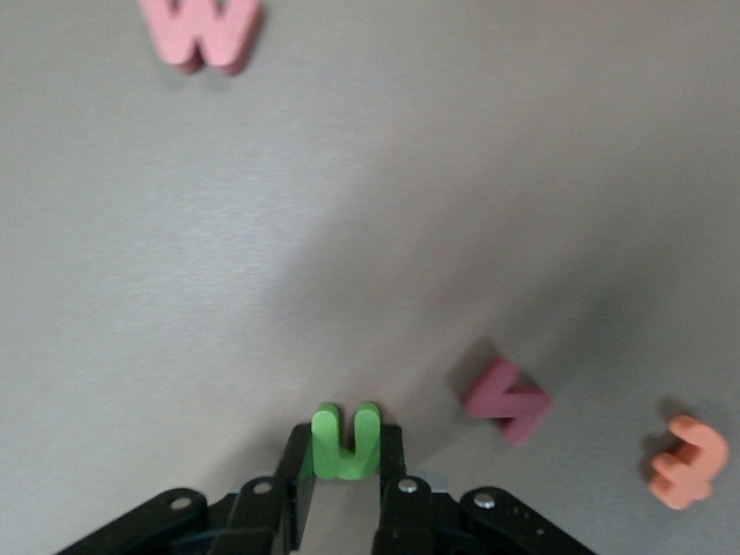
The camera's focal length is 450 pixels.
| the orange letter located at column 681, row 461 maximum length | 0.031 m |
